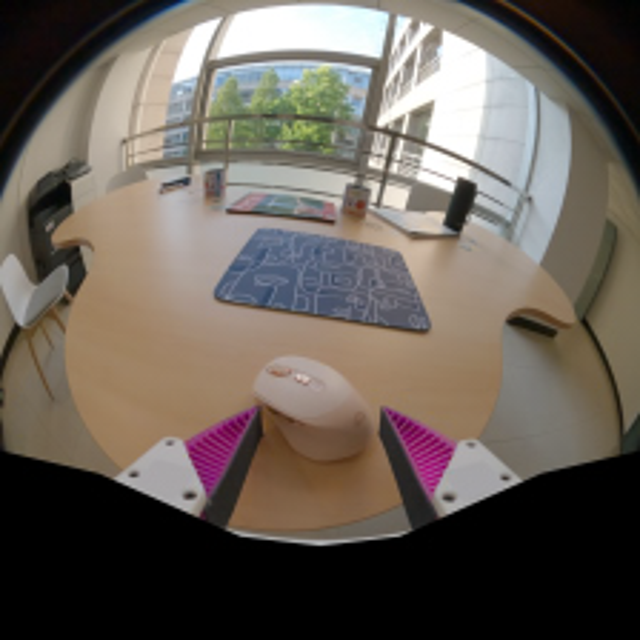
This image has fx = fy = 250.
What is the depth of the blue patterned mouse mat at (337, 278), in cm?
40.3
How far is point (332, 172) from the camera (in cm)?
177.7
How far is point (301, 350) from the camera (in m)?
0.267
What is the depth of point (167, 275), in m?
0.330
